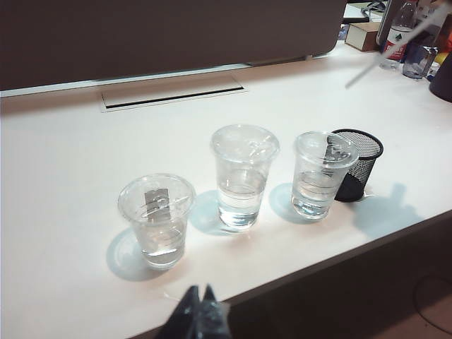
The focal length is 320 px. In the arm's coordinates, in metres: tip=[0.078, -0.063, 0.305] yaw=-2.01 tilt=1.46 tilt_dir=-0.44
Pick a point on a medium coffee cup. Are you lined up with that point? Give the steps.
Medium coffee cup: at (322, 174)
Where the gripper would land, going straight down: below the image
Gap right in the image ~ 0.139 m
Gap up in the image ~ 0.315 m
Image right, in the arm's axes = (cos(yaw), sin(yaw)) = (cos(-2.01), sin(-2.01)) = (-0.425, -0.905)
Image up, in the arm's axes = (-sin(yaw), cos(yaw)) = (0.905, -0.425)
Move = gap right * image right + gap up * image up = 0.139 * (-0.425, -0.905) + 0.315 * (0.905, -0.425) = (0.226, -0.260) m
Goal = tip + move = (0.078, -0.063) + (0.226, -0.260) = (0.304, -0.323) m
Length of the move = sqrt(0.226**2 + (-0.260)**2) = 0.344 m
Lined up (within 0.02 m)? 0.344 >= 0.02, so no
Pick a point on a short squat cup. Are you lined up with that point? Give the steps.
Short squat cup: at (157, 220)
Where the gripper would land, going straight down: below the image
Gap right in the image ~ -0.079 m
Gap up in the image ~ 0.222 m
Image right, in the arm's axes = (cos(yaw), sin(yaw)) = (cos(-2.01), sin(-2.01)) = (-0.425, -0.905)
Image up, in the arm's axes = (-sin(yaw), cos(yaw)) = (0.905, -0.425)
Move = gap right * image right + gap up * image up = -0.079 * (-0.425, -0.905) + 0.222 * (0.905, -0.425) = (0.234, -0.023) m
Goal = tip + move = (0.078, -0.063) + (0.234, -0.023) = (0.312, -0.086) m
Length of the move = sqrt(0.234**2 + (-0.023)**2) = 0.235 m
Lined up (within 0.02 m)? 0.235 >= 0.02, so no
